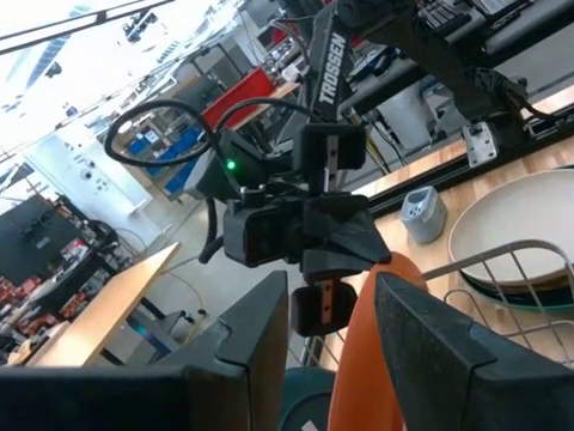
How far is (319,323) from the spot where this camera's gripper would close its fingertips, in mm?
252

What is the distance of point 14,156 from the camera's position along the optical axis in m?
4.559

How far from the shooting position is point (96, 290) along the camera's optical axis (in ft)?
9.257

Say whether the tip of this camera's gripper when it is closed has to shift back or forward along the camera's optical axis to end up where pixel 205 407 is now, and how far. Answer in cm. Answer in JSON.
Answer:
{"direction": "back", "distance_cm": 7.2}

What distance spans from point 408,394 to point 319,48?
43.7 cm

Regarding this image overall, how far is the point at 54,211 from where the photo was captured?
2.706m

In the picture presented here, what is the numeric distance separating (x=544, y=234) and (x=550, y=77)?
8.238ft

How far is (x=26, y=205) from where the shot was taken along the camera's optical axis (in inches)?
102.83

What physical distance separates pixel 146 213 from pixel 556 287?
599.4 cm

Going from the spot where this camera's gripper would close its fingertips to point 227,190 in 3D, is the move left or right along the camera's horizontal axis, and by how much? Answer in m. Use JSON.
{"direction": "left", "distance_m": 0.069}

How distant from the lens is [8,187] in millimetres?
4503

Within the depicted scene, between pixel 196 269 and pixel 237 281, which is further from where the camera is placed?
pixel 196 269

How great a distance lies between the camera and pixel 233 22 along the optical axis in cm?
528.0

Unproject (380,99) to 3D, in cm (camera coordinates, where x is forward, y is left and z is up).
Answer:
(114.0, -27.8, 34.1)

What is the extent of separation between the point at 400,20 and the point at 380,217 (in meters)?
0.416

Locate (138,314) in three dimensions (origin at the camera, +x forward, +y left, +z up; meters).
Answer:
(2.125, 0.811, -0.539)

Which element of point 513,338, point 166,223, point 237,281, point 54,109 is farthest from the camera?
point 166,223

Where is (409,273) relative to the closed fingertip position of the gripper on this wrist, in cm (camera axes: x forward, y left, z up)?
(15.7, -7.2, -2.0)

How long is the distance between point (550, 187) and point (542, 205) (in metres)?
0.027

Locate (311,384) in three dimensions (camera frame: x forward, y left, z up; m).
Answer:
(0.366, -0.024, -0.161)

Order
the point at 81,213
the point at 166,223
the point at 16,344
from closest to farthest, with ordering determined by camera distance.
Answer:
the point at 16,344
the point at 81,213
the point at 166,223

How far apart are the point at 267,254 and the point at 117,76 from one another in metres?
5.615

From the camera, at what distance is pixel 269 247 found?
332 millimetres

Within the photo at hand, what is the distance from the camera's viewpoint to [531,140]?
654 mm

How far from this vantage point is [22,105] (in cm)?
451.7

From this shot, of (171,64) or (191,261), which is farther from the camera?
(171,64)

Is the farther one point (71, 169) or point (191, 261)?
point (71, 169)
